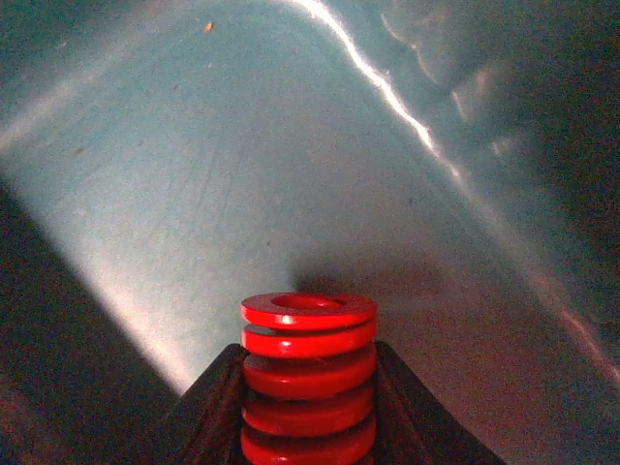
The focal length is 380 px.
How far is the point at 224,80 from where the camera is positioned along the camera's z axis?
0.337 ft

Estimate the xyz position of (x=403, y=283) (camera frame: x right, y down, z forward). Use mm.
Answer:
(27, 15, 106)

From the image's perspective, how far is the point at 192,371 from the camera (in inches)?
4.02

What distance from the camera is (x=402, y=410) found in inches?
2.45

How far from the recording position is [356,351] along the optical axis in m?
0.079

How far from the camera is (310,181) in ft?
0.342

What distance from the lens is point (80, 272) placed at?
100 millimetres

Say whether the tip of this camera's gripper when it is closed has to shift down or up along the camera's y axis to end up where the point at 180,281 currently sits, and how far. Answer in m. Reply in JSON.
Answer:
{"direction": "up", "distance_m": 0.019}

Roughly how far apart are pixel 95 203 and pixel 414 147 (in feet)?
0.291

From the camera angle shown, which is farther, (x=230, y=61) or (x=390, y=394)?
(x=230, y=61)

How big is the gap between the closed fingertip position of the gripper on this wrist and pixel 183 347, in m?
0.035

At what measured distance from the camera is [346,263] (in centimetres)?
10.5

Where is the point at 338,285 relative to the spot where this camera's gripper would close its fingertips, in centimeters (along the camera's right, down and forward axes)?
(0.8, -1.8, 0.9)

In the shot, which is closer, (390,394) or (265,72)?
(390,394)

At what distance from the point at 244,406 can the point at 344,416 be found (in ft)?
0.067

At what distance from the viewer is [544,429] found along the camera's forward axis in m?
0.108

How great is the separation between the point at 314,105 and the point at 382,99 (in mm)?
19

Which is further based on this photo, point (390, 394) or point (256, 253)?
point (256, 253)

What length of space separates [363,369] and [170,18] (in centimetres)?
10.0

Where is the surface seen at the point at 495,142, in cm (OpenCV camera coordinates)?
(4.8, -2.2, 9.5)

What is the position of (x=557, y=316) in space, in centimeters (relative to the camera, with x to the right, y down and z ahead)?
(7.3, 2.5, 10.8)

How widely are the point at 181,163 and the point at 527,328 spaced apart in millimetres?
109

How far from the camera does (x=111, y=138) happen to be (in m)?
0.101

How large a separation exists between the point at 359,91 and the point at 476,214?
0.048m

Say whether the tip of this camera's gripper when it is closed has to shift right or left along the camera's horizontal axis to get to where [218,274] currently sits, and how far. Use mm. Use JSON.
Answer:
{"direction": "left", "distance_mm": 25}
